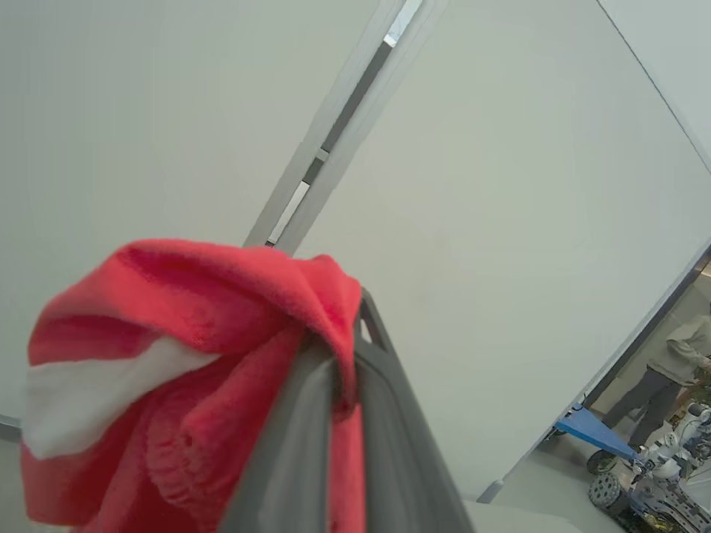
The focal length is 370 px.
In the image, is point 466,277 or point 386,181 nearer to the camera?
point 386,181

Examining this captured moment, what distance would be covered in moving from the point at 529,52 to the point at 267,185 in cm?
51.1

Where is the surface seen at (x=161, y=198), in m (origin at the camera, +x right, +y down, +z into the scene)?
(-0.305, -0.107, 0.553)

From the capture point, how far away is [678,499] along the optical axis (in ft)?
6.33

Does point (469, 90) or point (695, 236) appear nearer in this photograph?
point (469, 90)

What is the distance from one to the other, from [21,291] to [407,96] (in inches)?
27.69

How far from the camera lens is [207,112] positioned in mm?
524

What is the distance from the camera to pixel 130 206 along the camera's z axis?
542mm

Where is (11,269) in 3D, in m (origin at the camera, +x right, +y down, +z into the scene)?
(-0.535, 0.004, 0.520)

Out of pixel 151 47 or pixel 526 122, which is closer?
pixel 151 47

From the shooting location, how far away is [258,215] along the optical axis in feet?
2.01

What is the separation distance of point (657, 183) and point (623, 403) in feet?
8.10

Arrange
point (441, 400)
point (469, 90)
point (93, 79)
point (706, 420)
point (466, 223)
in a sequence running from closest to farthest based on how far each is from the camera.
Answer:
point (93, 79)
point (469, 90)
point (466, 223)
point (441, 400)
point (706, 420)

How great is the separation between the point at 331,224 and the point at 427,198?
189 mm

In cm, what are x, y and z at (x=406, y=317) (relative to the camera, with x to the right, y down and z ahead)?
(11.1, 11.0, 79.3)

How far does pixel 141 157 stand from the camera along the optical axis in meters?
0.52

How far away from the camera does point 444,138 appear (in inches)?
25.73

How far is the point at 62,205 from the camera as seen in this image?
510 mm

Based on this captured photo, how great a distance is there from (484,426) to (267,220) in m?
0.84

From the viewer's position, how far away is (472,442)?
3.448 feet

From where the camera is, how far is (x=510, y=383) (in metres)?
0.99

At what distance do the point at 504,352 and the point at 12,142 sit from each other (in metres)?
1.05

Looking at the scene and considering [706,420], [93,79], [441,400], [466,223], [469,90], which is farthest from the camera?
[706,420]
